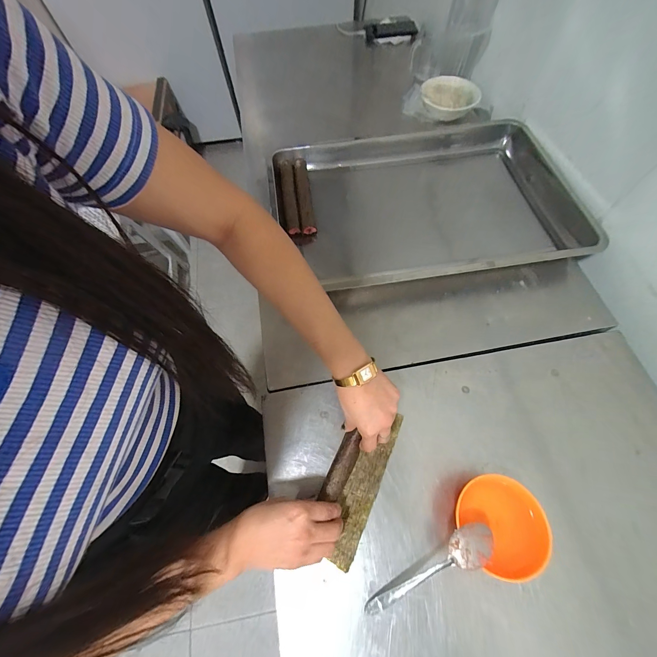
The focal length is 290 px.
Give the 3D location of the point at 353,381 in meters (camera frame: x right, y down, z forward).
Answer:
(0.029, 0.061, 0.340)

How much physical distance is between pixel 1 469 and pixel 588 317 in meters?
0.697

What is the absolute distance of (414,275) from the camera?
0.489 meters

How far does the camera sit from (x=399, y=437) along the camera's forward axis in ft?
1.408

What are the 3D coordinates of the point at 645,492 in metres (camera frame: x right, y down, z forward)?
(0.414, 0.214, 0.382)

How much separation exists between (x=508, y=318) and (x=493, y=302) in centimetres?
3.7

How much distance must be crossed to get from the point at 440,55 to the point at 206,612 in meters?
1.780

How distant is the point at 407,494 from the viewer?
402 mm

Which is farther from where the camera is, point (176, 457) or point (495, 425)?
point (495, 425)

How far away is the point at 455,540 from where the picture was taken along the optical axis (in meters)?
0.339

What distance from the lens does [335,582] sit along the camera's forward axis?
363 mm

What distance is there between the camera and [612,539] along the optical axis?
0.373 meters

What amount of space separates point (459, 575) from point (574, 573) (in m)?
0.147

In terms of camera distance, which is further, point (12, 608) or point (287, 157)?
point (287, 157)

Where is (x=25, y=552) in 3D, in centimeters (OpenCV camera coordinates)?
(-14.0, 10.4, 13.6)

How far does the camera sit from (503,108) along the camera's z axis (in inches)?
33.86

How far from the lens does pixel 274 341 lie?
52.1cm

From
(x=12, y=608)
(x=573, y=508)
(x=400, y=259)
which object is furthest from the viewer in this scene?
(x=400, y=259)

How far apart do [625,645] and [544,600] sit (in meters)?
0.087

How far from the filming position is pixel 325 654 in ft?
1.095

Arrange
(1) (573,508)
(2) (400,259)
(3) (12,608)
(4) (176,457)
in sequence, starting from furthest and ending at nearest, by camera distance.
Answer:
(2) (400,259) > (1) (573,508) > (4) (176,457) > (3) (12,608)

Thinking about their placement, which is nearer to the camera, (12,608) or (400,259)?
(12,608)

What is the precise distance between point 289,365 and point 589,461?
0.451 m
